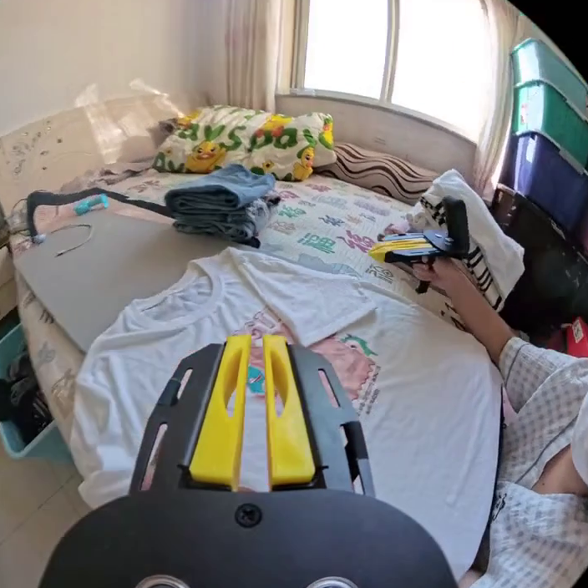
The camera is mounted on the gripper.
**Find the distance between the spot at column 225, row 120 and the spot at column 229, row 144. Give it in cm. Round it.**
Somewhere around 27cm.

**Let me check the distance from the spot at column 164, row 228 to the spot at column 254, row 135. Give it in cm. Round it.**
107cm

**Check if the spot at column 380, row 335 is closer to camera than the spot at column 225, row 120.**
Yes

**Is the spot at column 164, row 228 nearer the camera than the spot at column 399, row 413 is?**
No

